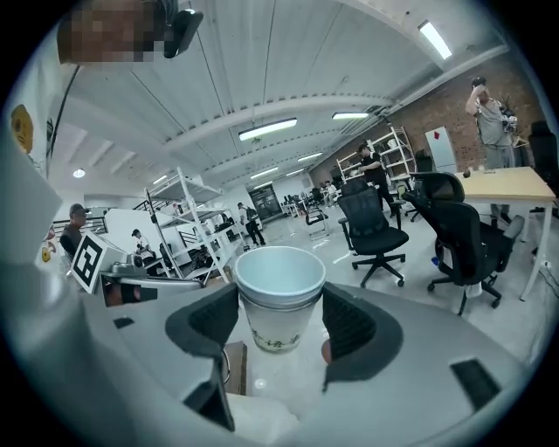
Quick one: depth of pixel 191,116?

4.8 ft

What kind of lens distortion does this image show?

Wide fisheye curvature with dark corners

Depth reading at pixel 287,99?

6.4 ft

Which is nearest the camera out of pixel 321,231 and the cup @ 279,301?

The cup @ 279,301

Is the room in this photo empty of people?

No, several people can be seen around the room.

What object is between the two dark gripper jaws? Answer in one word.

Cup

